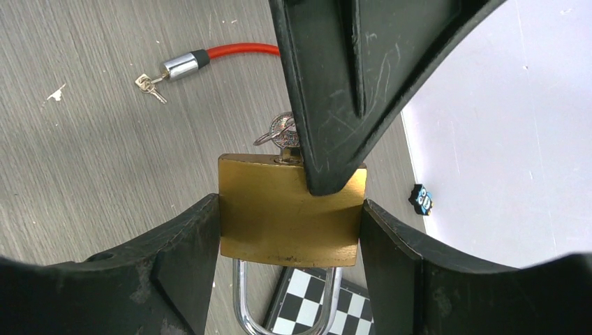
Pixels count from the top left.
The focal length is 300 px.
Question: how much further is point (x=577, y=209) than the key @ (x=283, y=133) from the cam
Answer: 38.7 centimetres

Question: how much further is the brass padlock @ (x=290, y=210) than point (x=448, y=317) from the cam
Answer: 7.3 centimetres

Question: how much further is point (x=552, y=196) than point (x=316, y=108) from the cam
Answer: 43.7 centimetres

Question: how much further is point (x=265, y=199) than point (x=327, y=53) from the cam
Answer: 3.8 centimetres

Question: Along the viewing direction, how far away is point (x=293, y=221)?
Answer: 13.6 centimetres

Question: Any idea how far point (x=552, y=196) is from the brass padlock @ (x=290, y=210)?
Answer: 62.0 centimetres

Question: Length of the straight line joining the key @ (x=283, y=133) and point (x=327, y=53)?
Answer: 4.6 centimetres

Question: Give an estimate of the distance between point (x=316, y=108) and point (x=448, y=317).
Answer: 7.2 centimetres

